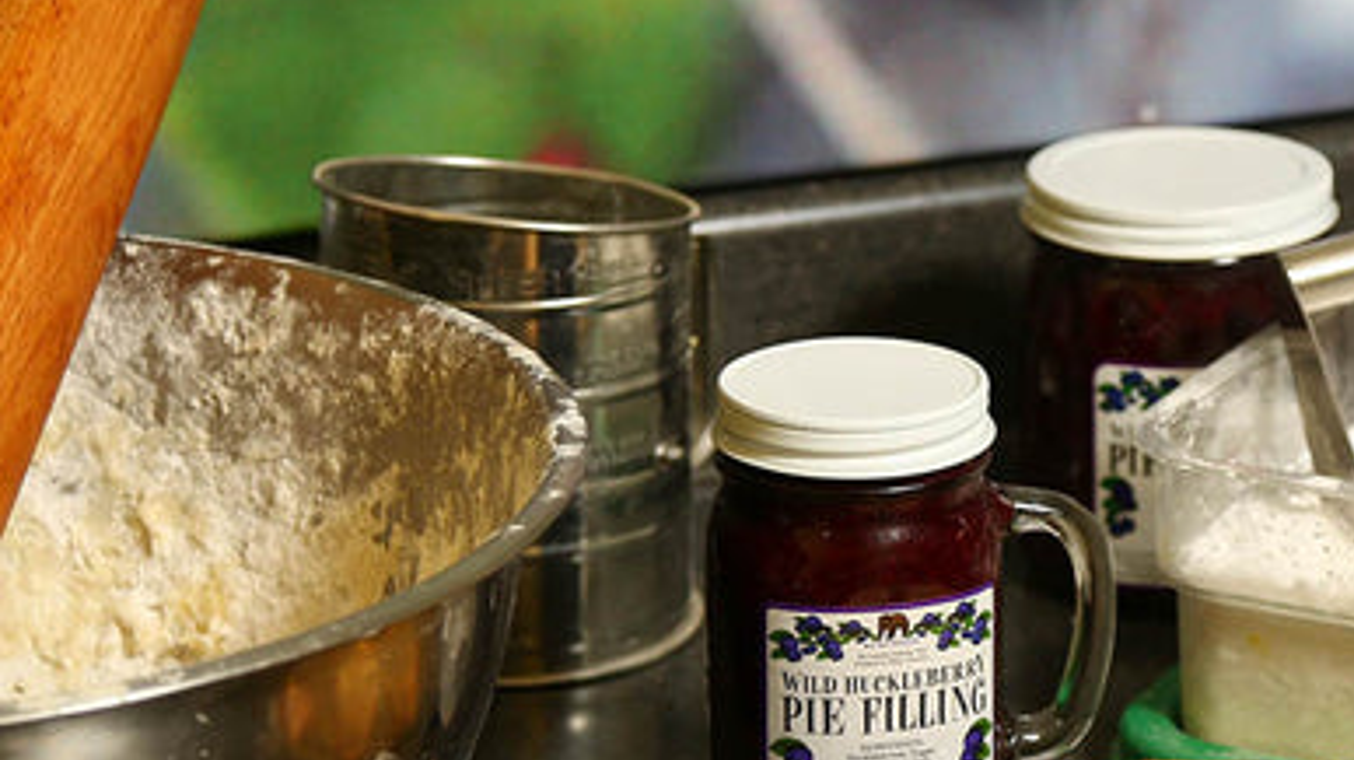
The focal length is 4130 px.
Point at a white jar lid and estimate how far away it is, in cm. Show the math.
Location: (1180, 194)
Opposite edges: (1026, 194), (1334, 190)
Span in the image = √((1334 − 1026)² + (194 − 190)²) = 308 px
Physical span ≈ 8.9 cm
Distance from the camera = focal length × physical span ÷ span in the image = 4130 × 8.9 ÷ 308 = 119.3 cm
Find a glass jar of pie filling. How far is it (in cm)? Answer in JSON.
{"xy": [869, 597], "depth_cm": 103.0}
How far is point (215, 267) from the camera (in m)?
1.110
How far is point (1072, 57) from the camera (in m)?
1.324
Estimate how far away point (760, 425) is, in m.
1.023
